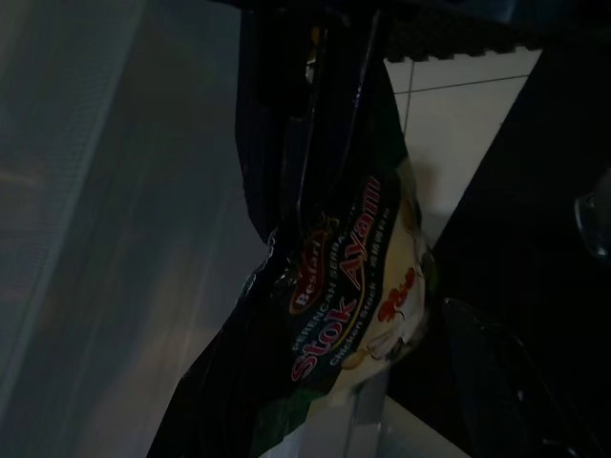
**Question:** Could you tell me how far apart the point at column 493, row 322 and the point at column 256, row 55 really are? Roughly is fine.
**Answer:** Close to 3 inches.

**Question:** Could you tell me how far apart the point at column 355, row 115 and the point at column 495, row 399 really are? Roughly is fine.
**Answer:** Close to 3 inches.

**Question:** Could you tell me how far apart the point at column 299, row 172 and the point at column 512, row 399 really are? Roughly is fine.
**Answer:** Close to 3 inches.

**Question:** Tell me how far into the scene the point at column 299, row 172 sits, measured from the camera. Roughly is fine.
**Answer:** 4 inches from the camera.

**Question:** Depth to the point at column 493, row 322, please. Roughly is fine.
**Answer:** Close to 4 inches.

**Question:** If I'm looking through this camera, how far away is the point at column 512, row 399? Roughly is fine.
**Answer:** Maybe 3 inches.

